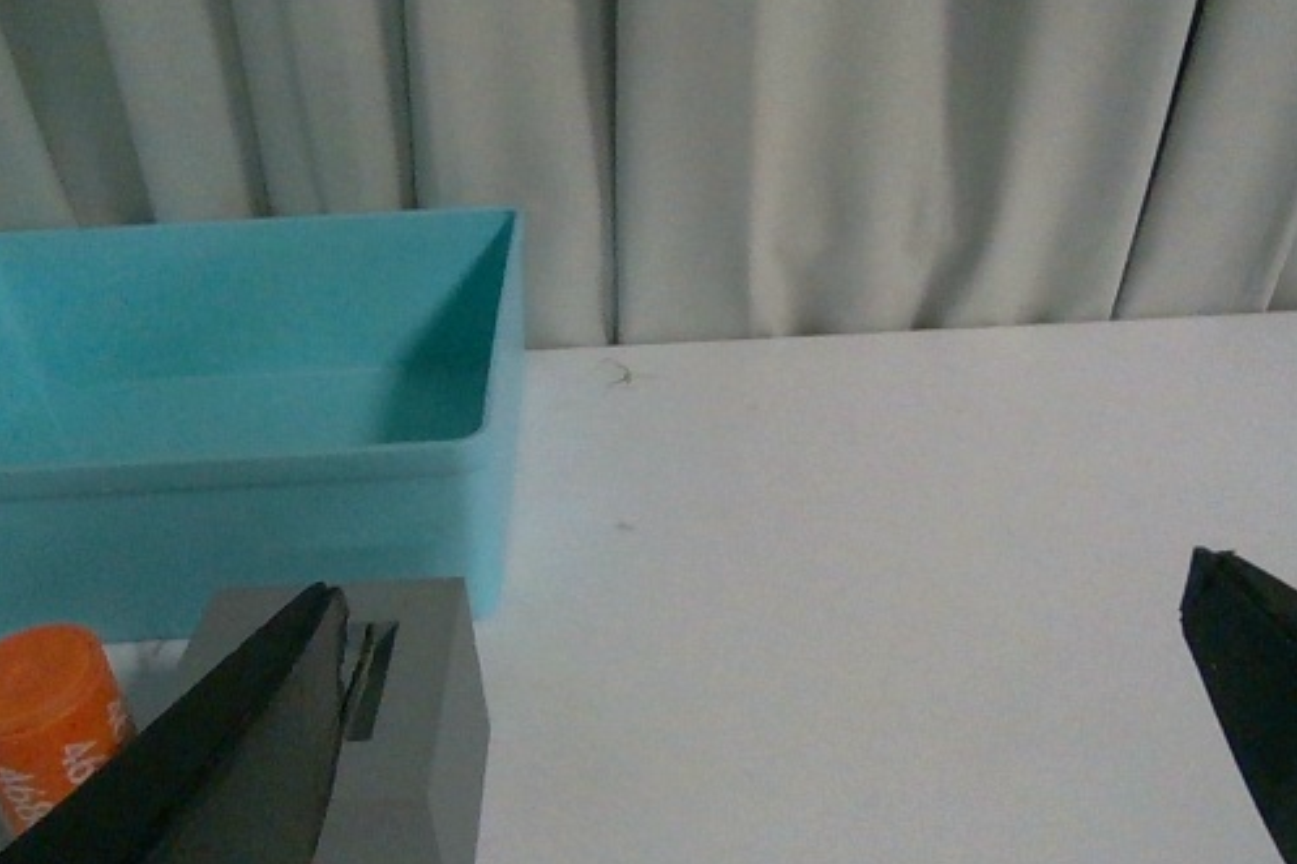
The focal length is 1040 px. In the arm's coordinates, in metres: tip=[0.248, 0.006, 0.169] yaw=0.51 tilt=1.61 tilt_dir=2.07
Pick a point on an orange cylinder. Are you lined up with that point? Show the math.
Orange cylinder: at (43, 724)
Going straight down, the gripper lands: below the image
Offset right in the image ≈ -0.201 m
Offset up in the image ≈ 0.153 m
Image right, in the arm's axes = (cos(yaw), sin(yaw)) = (cos(0.51), sin(0.51)) = (0.873, 0.488)
Image up, in the arm's axes = (-sin(yaw), cos(yaw)) = (-0.488, 0.873)
Move = offset right · image right + offset up · image up = -0.201 · (0.873, 0.488) + 0.153 · (-0.488, 0.873) = (-0.250, 0.035) m
Target = tip + move = (0.248, 0.006) + (-0.250, 0.035) = (-0.002, 0.041) m
Distance to move = √((-0.250)² + 0.035²) = 0.252 m
Lined up (within 0.02 m)? 0.252 ≥ 0.02, so no
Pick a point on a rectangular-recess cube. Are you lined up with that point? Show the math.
Rectangular-recess cube: at (392, 792)
Going straight down, the gripper lands: below the image
Offset right in the image ≈ -0.084 m
Offset up in the image ≈ 0.124 m
Image right, in the arm's axes = (cos(yaw), sin(yaw)) = (cos(0.51), sin(0.51)) = (0.873, 0.488)
Image up, in the arm's axes = (-sin(yaw), cos(yaw)) = (-0.488, 0.873)
Move = offset right · image right + offset up · image up = -0.084 · (0.873, 0.488) + 0.124 · (-0.488, 0.873) = (-0.134, 0.067) m
Target = tip + move = (0.248, 0.006) + (-0.134, 0.067) = (0.114, 0.073) m
Distance to move = √((-0.134)² + 0.067²) = 0.150 m
Lined up (within 0.02 m)? 0.150 ≥ 0.02, so no
